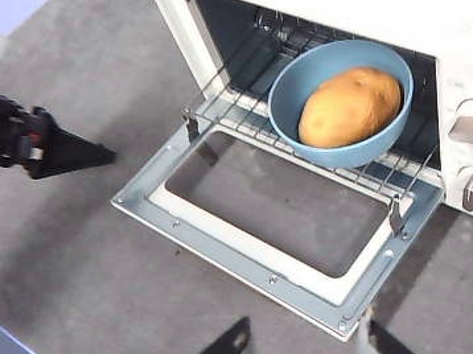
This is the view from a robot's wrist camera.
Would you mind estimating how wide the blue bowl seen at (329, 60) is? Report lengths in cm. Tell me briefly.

About 11.5 cm.

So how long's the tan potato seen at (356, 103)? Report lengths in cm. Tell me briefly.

That's around 8.9 cm.

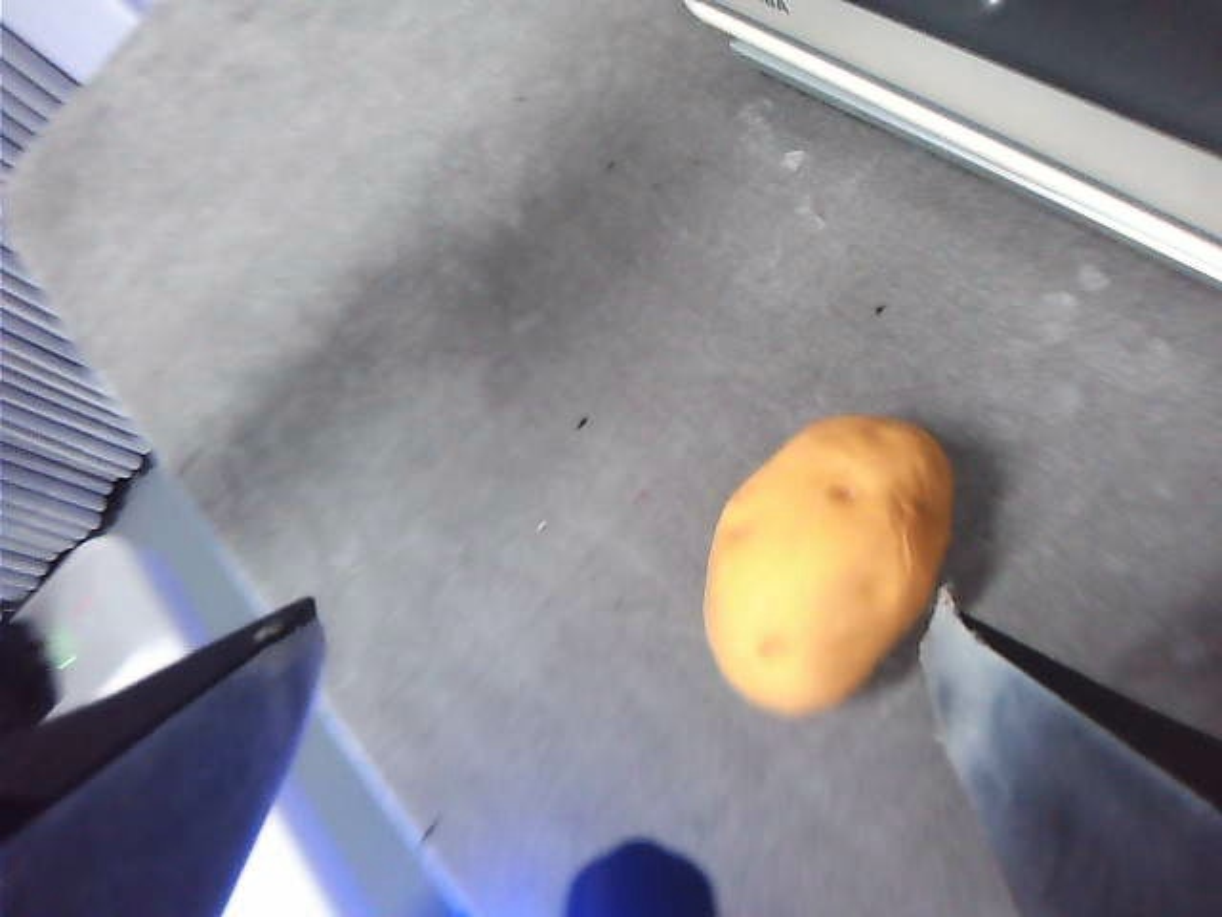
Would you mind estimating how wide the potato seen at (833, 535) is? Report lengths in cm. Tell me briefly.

About 6.2 cm.

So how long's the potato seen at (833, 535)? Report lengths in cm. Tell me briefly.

That's around 9.3 cm.

